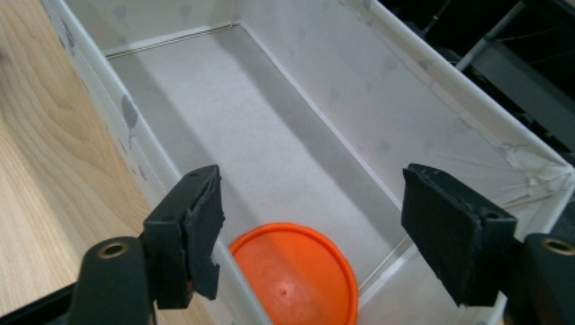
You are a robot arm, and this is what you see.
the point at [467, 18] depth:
169 cm.
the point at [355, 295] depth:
32 cm.
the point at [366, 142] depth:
42 cm.
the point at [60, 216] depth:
30 cm.
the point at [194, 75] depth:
43 cm.
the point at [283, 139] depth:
42 cm.
